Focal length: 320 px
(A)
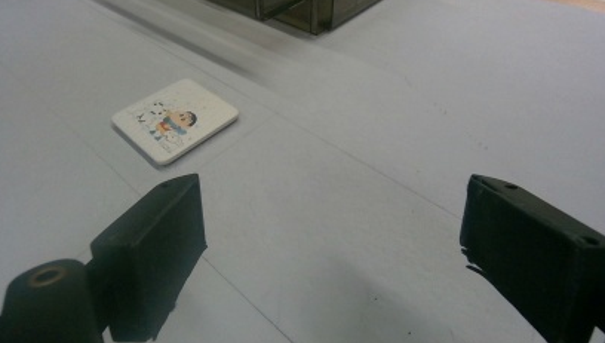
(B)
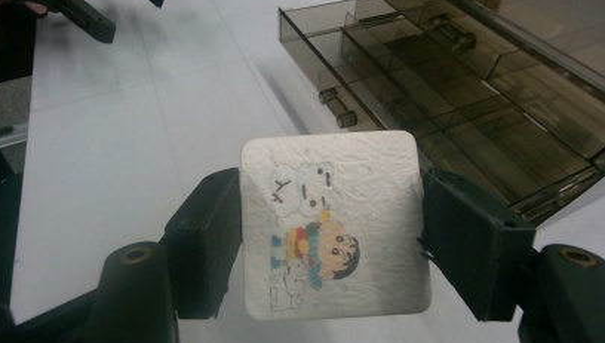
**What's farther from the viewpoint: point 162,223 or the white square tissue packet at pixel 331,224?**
Looks like point 162,223.

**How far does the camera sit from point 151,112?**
It's about 282 mm away.

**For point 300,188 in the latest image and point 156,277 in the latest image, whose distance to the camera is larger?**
It would be point 300,188 in the latest image.

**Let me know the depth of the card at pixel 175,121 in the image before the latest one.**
192 mm or so.

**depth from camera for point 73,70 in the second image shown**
315 mm from the camera.

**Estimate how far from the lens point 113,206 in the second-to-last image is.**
Point 113,206 in the second-to-last image sits about 161 mm away.

